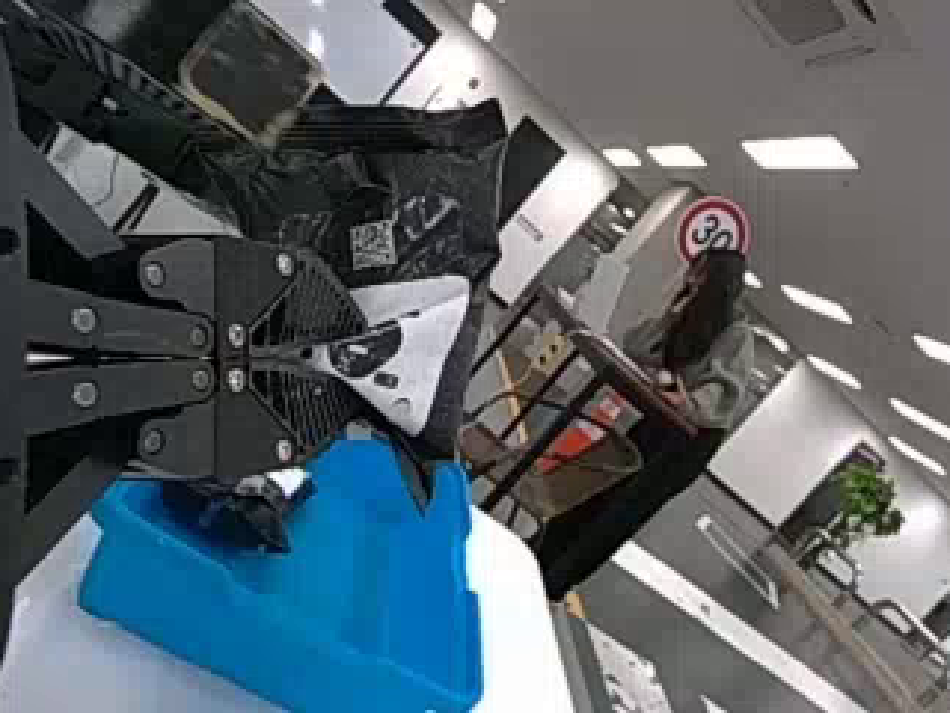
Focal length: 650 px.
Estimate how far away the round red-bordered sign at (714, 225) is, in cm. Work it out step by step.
Real size ≈ 37.8 cm
Opposite edges: (680, 231), (747, 220)
Size in the image = √((747 − 680)² + (231 − 220)²) = 68 px
Distance = focal length × real size / size in the image = 650 × 37.8 / 68 = 361.3 cm
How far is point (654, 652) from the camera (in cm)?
296.8
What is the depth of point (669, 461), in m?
1.971
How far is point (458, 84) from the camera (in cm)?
679.5
